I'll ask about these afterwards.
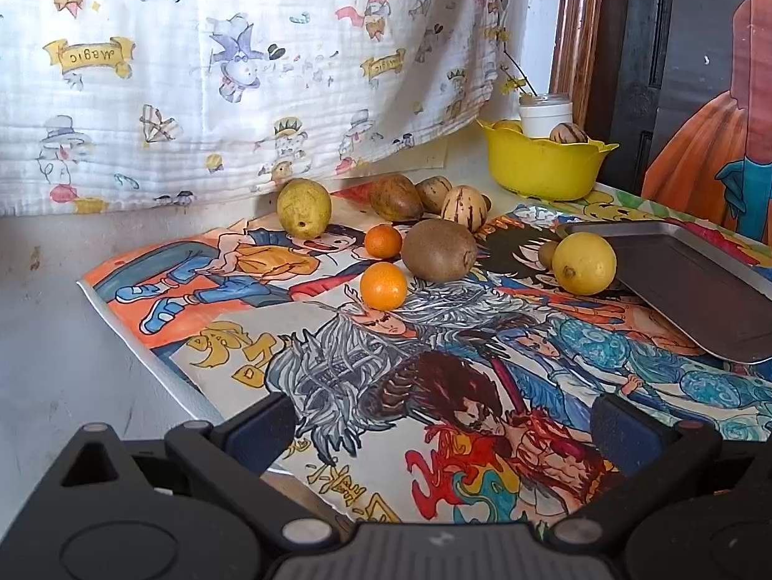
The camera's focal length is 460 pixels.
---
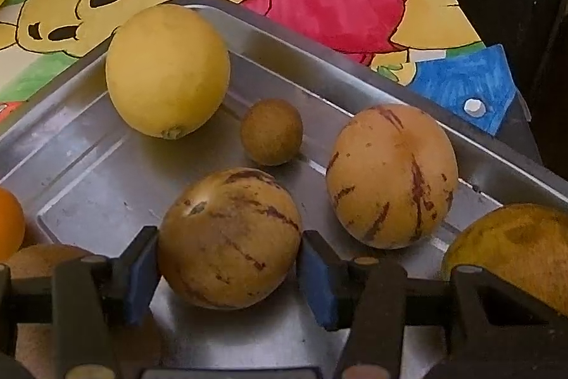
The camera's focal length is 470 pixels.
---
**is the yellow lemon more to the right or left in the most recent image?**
left

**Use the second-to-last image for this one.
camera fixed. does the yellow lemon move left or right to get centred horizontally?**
left

